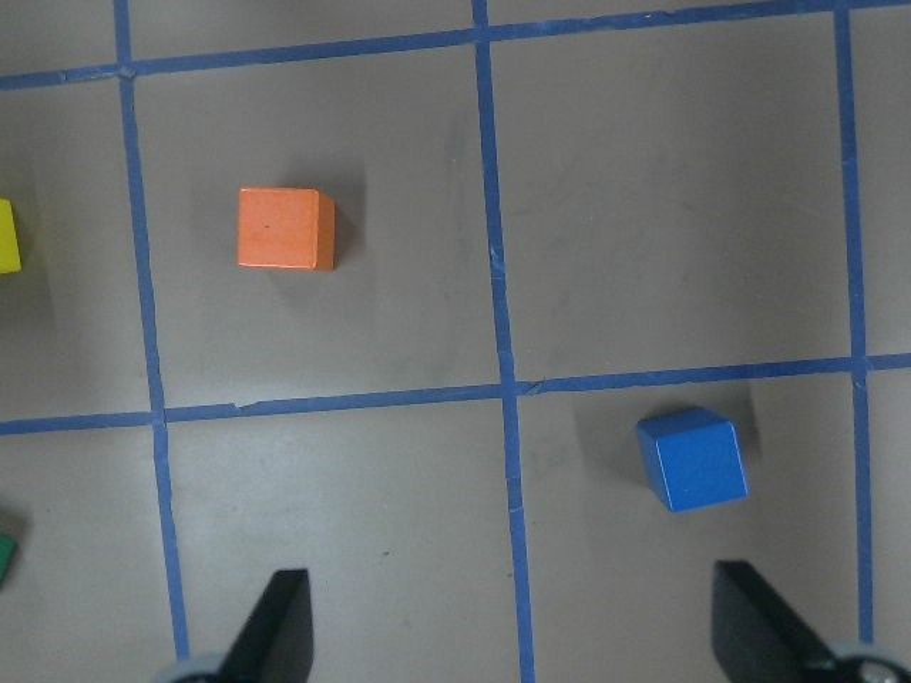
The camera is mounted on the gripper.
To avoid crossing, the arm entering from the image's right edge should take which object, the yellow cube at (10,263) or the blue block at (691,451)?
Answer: the blue block
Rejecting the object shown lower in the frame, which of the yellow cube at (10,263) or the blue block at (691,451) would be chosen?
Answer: the yellow cube
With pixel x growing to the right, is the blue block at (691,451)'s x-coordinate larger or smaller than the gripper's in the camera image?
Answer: larger
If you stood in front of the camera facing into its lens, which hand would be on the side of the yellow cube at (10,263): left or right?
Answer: right
